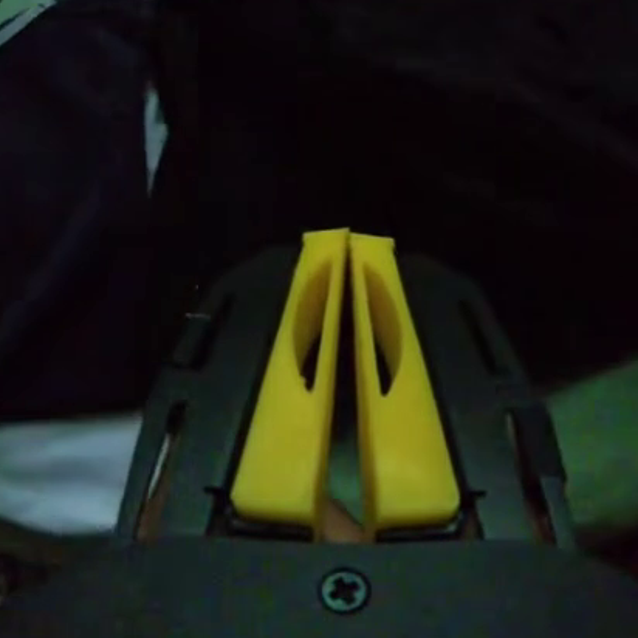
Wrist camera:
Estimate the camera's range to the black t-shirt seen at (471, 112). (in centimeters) 25 cm.
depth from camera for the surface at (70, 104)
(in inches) 9 in.
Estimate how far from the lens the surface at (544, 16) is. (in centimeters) 25 cm.
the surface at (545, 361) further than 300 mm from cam Nope.
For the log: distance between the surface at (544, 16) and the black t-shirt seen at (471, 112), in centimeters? 12 cm.
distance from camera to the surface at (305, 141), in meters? 0.26 m.
